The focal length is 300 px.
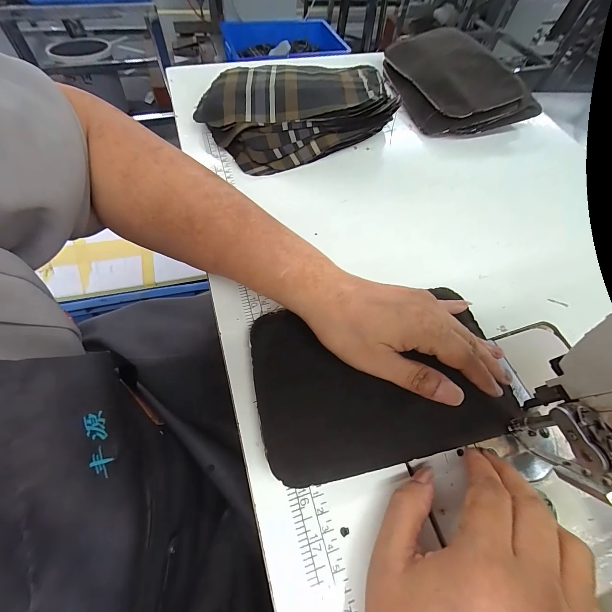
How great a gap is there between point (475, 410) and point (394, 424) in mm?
65

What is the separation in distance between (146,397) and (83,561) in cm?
17.6

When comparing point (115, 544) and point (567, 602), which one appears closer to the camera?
point (567, 602)

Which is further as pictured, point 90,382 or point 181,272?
point 181,272

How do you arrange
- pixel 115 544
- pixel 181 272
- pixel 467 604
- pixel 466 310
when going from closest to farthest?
pixel 467 604
pixel 115 544
pixel 466 310
pixel 181 272

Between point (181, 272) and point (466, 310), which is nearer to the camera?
point (466, 310)

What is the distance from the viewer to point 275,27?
4.544 ft

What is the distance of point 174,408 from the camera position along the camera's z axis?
32.9 cm

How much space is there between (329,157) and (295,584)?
39.8 cm

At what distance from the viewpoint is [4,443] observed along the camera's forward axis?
13.7cm

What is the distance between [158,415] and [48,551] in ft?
0.604

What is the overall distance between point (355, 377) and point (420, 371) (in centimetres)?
5.0

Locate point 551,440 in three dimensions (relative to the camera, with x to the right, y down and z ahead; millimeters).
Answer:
(184, 101, 222)

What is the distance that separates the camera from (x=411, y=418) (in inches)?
8.70

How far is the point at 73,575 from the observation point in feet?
0.469

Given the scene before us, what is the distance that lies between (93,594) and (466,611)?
176 mm

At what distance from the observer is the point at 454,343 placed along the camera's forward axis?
0.206 meters

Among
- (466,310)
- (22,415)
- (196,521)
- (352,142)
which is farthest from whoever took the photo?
(352,142)

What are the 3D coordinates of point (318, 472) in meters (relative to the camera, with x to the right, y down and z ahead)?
(0.008, 0.108, 0.192)

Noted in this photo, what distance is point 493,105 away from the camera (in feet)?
1.272

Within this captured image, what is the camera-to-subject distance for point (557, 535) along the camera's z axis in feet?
0.502

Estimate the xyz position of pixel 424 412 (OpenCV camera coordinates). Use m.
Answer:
(0.089, 0.080, 0.225)

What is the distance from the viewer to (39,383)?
0.161 m
